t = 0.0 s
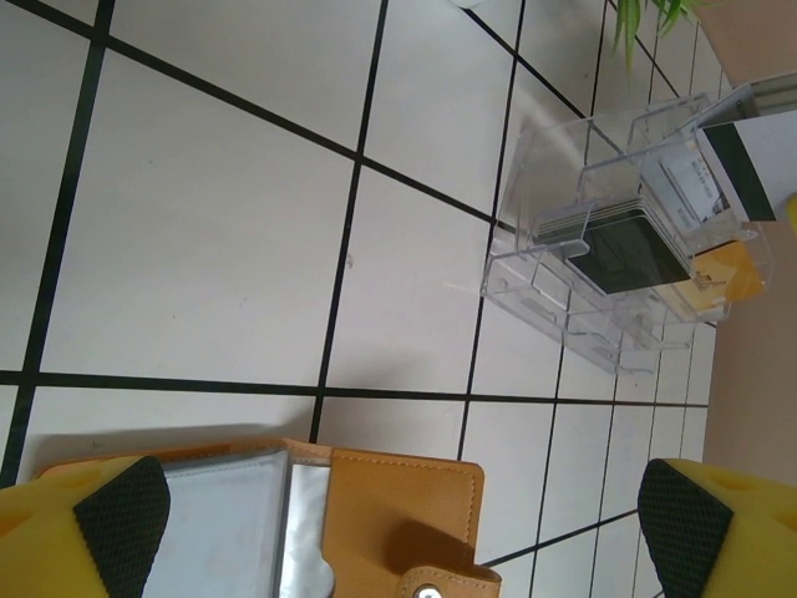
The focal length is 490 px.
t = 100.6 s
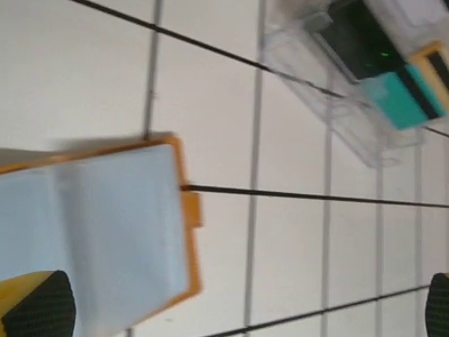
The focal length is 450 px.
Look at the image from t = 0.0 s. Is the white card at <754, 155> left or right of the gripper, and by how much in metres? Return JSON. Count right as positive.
{"right_m": 0.169}
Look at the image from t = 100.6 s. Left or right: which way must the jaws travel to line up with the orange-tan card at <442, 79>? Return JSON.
{"result": "right"}
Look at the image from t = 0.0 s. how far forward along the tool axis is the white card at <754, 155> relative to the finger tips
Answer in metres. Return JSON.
{"result_m": 0.173}
